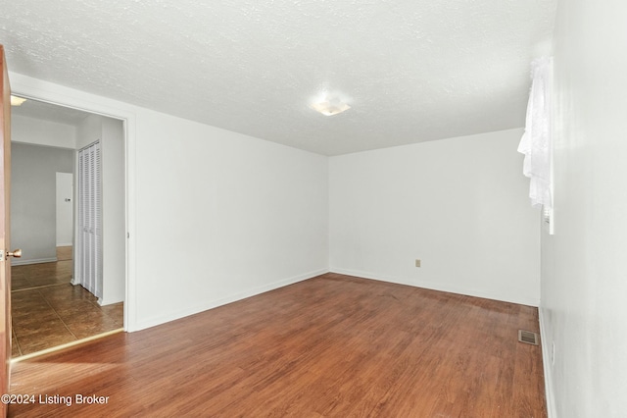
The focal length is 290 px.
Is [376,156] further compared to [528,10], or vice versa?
[376,156]

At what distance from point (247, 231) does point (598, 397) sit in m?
3.81

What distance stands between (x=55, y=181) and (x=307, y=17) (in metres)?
7.65

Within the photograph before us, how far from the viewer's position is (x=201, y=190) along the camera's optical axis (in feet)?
11.7

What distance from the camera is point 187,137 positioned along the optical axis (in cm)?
342

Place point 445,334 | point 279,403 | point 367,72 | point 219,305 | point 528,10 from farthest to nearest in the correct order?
point 219,305, point 445,334, point 367,72, point 279,403, point 528,10

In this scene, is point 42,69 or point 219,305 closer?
point 42,69

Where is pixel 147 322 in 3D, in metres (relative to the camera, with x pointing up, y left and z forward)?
(-1.19, 1.74, 3.04)

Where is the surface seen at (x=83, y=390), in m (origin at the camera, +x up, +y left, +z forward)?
(-1.25, 1.58, 2.00)

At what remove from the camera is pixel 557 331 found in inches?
64.8

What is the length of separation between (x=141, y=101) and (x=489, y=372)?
3886mm

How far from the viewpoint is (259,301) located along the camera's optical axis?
3.91 metres

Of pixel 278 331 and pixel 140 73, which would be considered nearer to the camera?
pixel 140 73

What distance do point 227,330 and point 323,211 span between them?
311cm

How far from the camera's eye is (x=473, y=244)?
13.6 feet

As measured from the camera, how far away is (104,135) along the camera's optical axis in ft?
12.2

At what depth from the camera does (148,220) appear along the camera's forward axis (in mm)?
3090

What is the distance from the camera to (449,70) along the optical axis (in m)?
2.21

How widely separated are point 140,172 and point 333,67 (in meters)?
2.25

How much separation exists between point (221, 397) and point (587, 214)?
2.18m

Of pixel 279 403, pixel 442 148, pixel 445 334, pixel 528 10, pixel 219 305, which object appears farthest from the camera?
pixel 442 148

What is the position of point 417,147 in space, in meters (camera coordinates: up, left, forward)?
(0.97, -1.66, 4.62)

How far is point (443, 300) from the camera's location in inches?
154
